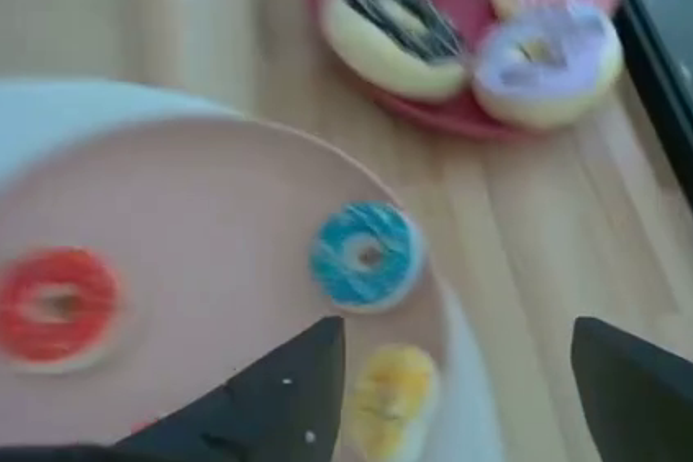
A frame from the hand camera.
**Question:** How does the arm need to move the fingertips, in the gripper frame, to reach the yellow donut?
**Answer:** 2.0 centimeters to the left; 6.1 centimeters down; 6.3 centimeters forward

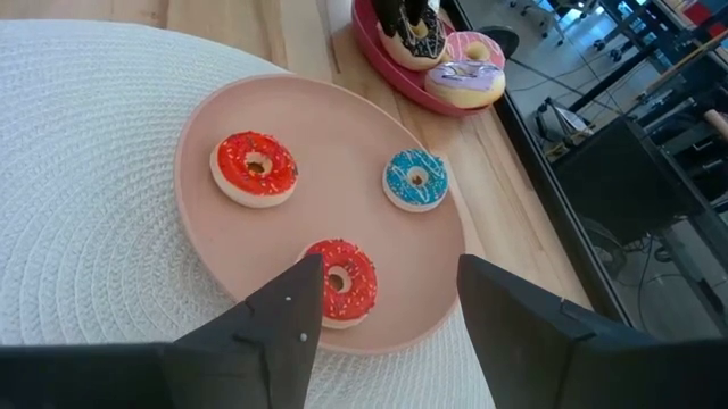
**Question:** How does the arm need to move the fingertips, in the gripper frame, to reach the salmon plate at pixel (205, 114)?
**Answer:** 9.9 centimeters to the left; 3.3 centimeters up; 11.6 centimeters forward

